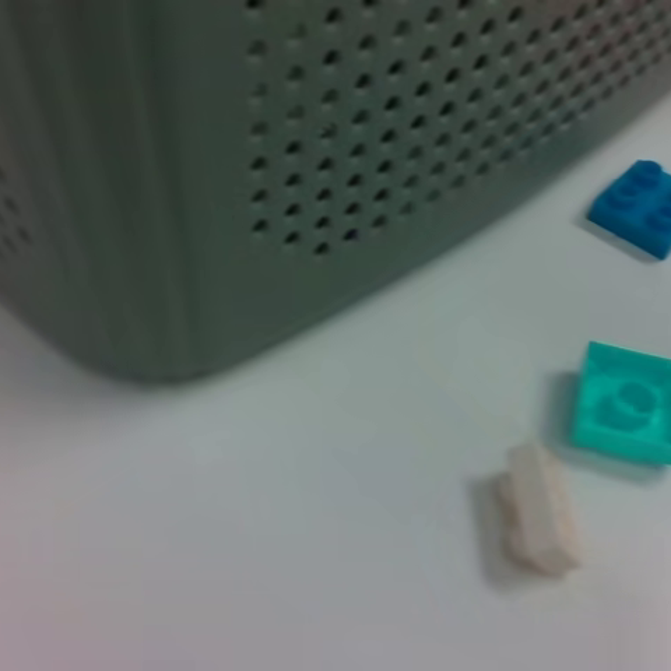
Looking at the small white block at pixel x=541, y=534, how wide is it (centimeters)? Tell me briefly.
The real width of the small white block at pixel x=541, y=534 is roughly 1.7 centimeters.

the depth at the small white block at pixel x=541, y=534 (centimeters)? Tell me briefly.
Looking through the camera, the small white block at pixel x=541, y=534 is about 21.9 centimeters away.

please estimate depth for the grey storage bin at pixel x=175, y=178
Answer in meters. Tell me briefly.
The grey storage bin at pixel x=175, y=178 lies at roughly 0.188 meters from the camera.

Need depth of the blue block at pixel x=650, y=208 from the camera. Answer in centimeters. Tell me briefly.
The blue block at pixel x=650, y=208 lies at roughly 30.4 centimeters from the camera.

